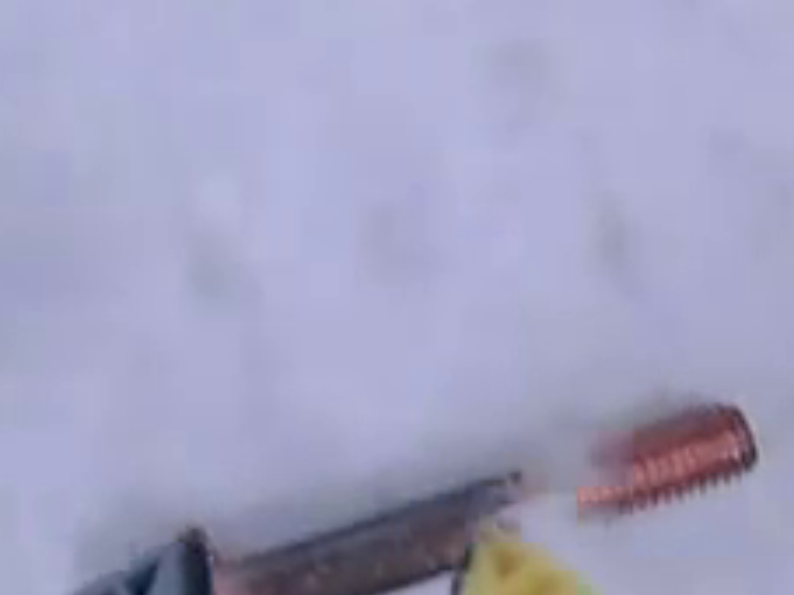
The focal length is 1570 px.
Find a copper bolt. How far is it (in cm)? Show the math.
Position in the image: (683, 453)
Endpoints: (583, 487), (749, 431)
Span in pixels = sqrt((749 - 583)^2 + (487 - 431)^2) = 175 px
Actual span ≈ 2.0 cm
Depth = focal length * actual span / span in pixels = 1570 * 2.0 / 175 = 17.9 cm
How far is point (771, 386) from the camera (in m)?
0.18
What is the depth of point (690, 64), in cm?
18.1
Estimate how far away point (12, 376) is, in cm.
19.1
